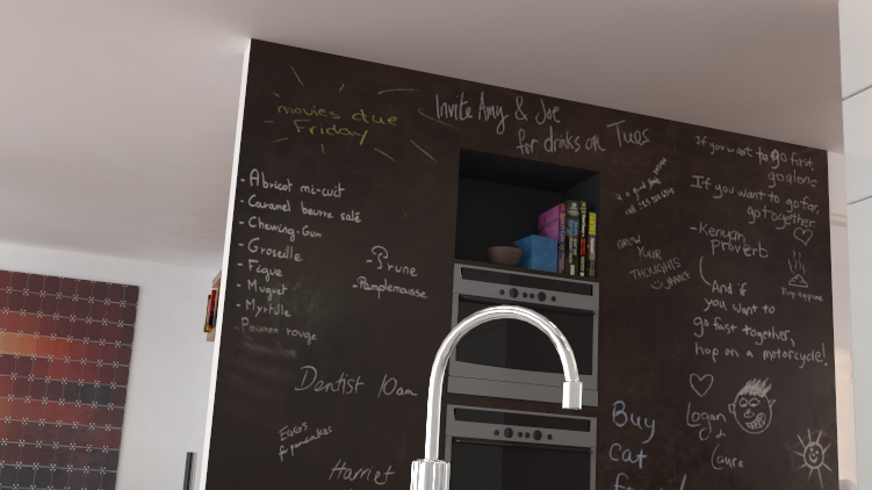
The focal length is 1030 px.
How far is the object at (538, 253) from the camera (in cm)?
390.7
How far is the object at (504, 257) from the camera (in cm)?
382.2
